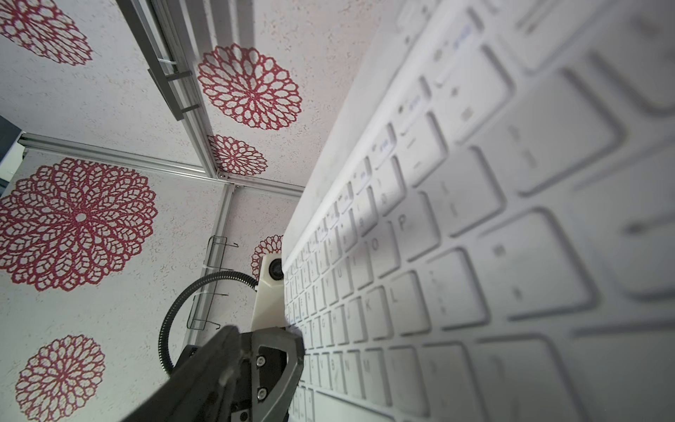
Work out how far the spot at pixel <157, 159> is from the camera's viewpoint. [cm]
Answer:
75.7 cm.
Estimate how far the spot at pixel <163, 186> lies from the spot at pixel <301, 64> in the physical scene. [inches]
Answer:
24.8 in.
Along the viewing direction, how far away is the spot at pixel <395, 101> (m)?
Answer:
0.090 m.
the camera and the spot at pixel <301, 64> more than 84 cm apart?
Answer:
No.
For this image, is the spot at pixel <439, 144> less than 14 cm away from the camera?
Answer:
Yes.
